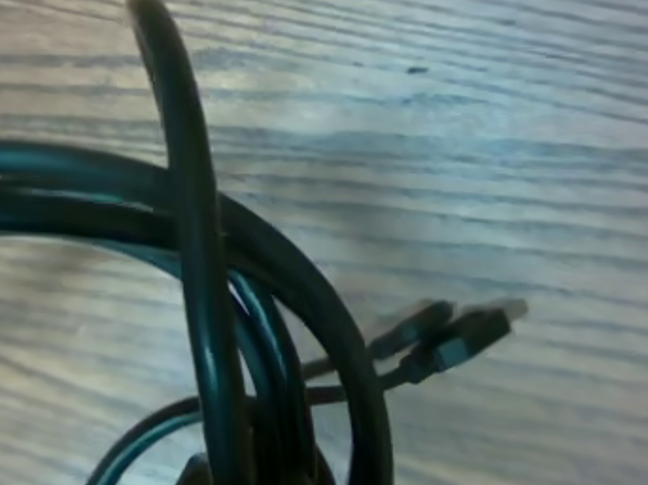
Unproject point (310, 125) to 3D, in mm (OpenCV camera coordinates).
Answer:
(-5, -39, 205)

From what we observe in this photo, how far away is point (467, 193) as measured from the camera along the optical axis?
203 millimetres

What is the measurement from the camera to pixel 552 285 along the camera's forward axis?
20.3 cm

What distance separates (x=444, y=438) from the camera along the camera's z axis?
0.21 metres

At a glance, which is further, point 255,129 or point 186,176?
point 255,129

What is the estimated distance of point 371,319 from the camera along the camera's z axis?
0.679 ft

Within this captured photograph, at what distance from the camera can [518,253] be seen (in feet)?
0.67

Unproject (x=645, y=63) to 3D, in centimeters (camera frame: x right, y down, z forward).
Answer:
(9.8, -5.5, 19.9)

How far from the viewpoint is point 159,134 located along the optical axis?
208 mm

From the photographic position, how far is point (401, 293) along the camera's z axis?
0.21 metres

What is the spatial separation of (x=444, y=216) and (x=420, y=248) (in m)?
0.01

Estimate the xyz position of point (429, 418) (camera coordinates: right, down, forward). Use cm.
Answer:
(3.5, 5.9, 20.7)

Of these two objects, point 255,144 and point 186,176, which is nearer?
point 186,176

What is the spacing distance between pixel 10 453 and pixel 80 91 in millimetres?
136

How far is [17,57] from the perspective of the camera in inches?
8.22

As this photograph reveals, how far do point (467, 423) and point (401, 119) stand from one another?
0.10m

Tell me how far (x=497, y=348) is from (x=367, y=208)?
6.3 cm

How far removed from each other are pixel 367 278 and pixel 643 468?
108 millimetres

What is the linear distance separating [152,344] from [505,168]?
13.2 centimetres

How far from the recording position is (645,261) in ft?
0.66
